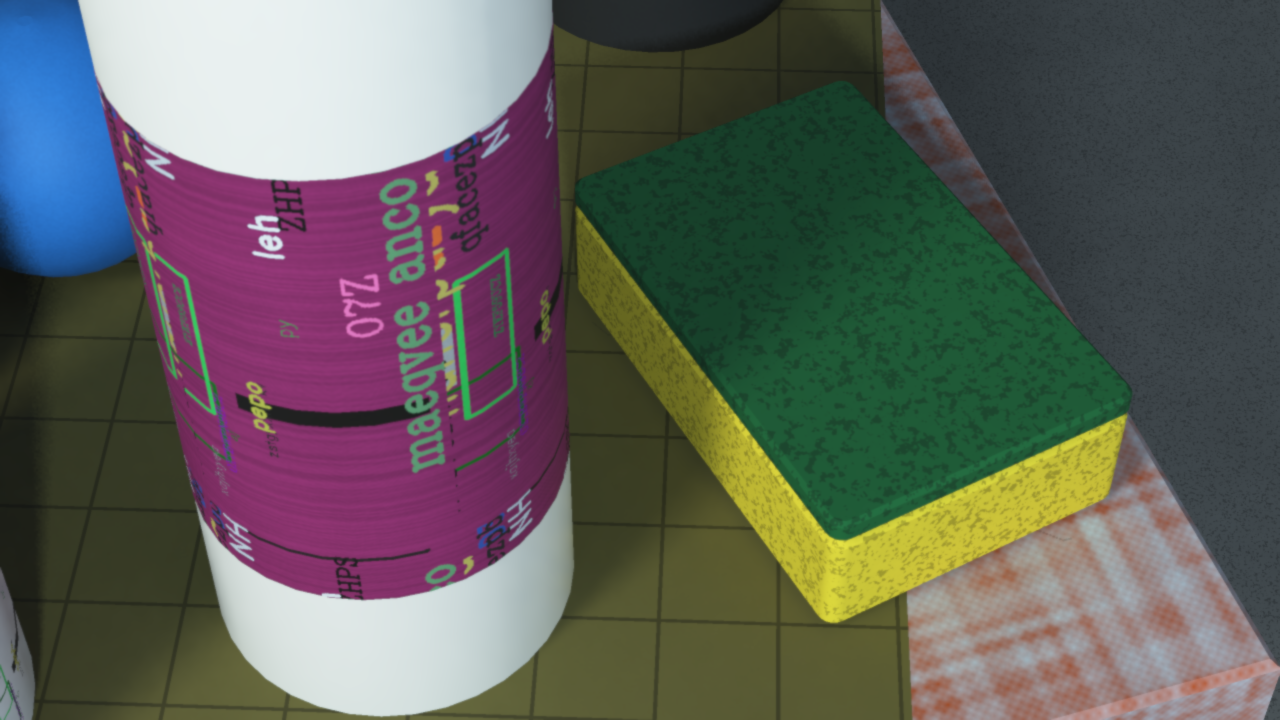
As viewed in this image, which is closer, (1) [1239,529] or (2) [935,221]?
(2) [935,221]

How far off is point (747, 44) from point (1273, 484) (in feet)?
2.608

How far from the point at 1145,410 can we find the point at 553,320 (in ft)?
3.217

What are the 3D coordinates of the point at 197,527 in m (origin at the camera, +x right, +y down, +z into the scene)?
(-0.096, 0.036, 0.504)

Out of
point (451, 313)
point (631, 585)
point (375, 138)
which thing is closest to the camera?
point (375, 138)

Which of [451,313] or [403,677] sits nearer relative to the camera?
[451,313]

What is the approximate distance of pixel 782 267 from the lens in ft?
1.663

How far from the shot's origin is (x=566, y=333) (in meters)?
0.542

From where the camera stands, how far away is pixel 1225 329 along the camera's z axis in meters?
1.396

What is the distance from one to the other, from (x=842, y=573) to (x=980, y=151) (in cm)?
106.0

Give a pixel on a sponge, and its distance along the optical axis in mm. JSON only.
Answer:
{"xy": [847, 347], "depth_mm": 491}

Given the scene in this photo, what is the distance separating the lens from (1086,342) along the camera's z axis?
0.492 meters

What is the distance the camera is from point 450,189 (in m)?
0.371

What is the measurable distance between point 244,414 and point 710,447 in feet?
0.429

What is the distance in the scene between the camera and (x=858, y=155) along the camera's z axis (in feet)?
1.741

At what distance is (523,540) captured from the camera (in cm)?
45.1

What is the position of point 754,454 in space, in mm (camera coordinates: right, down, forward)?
(24, 20, 484)

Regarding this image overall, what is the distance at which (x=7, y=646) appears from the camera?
44.7 cm
